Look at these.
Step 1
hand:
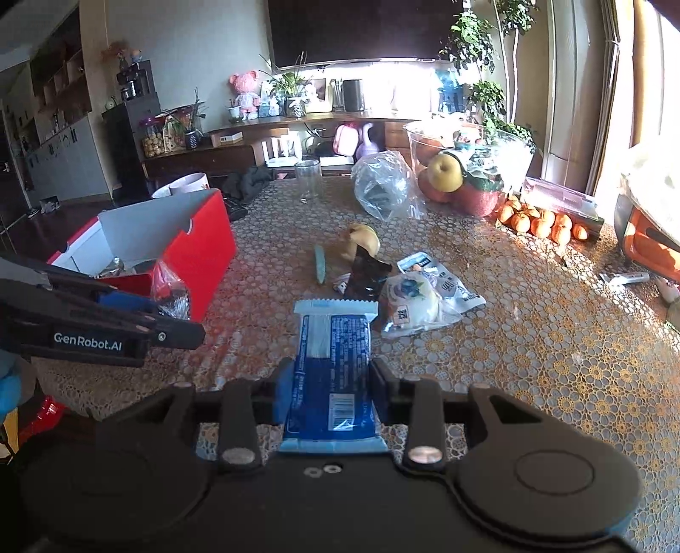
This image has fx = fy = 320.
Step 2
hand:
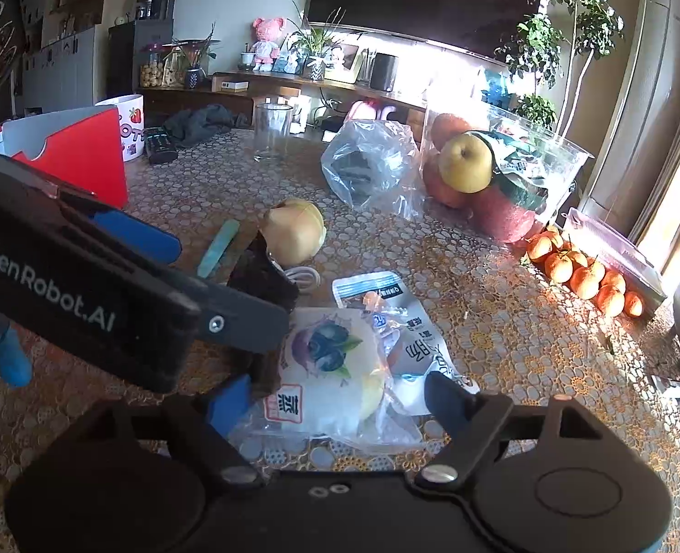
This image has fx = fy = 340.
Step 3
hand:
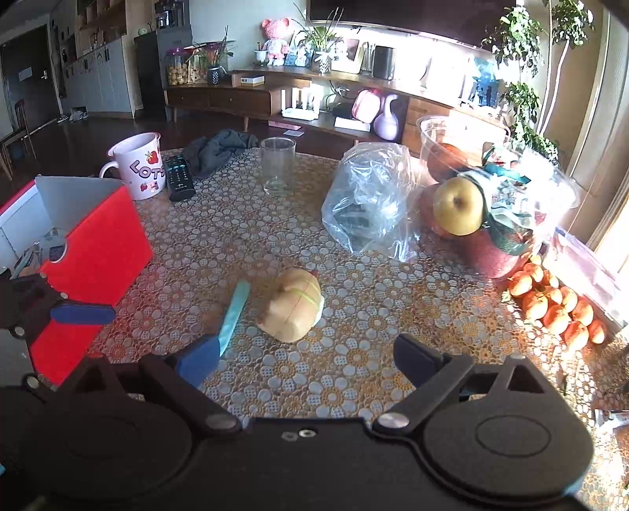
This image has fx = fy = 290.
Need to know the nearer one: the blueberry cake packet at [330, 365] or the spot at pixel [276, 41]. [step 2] blueberry cake packet at [330, 365]
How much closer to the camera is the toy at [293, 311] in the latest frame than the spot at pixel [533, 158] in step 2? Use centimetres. 15.5
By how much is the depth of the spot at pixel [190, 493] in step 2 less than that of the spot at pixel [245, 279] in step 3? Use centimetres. 27.1
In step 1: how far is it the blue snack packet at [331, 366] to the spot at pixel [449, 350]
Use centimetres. 20.4
